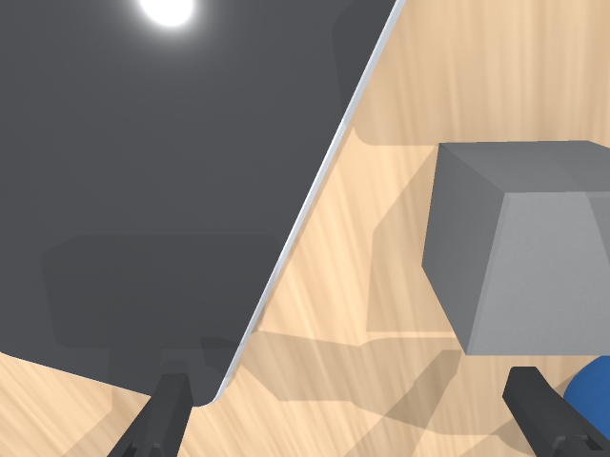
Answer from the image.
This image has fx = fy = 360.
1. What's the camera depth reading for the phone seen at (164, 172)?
87 mm, roughly.
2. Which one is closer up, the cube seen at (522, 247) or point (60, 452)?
The cube seen at (522, 247) is closer.
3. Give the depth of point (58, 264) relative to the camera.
Roughly 100 mm.
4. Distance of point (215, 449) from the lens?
Estimated at 148 mm.
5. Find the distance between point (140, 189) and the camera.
89 mm, roughly.
